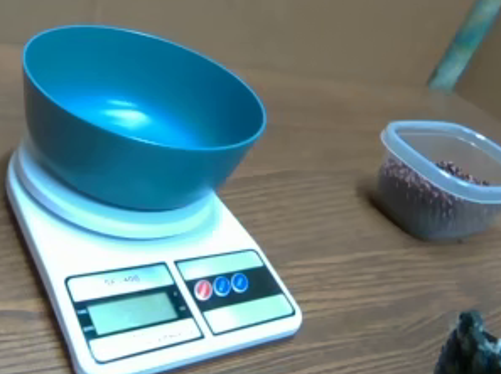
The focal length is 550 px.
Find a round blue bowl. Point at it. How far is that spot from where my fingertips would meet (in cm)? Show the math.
Where the fingertips would meet: at (182, 352), depth ≈ 9.5 cm
Round blue bowl: at (142, 115), depth ≈ 44.6 cm
Ahead = object depth - fingertip depth = 44.6 - 9.5 = 35.1 cm
Right of the fingertips ≈ -3.6 cm
Down from the fingertips ≈ -6.8 cm
Total distance = √(ahead² + right² + down²) = √(35.1² + (-3.6)² + (-6.8)²) = 35.9 cm
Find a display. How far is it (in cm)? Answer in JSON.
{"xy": [139, 310], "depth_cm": 30.8}
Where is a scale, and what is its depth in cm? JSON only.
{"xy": [169, 293], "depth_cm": 32.5}
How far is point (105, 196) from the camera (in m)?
0.334
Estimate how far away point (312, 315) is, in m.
0.378
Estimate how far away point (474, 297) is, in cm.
46.0
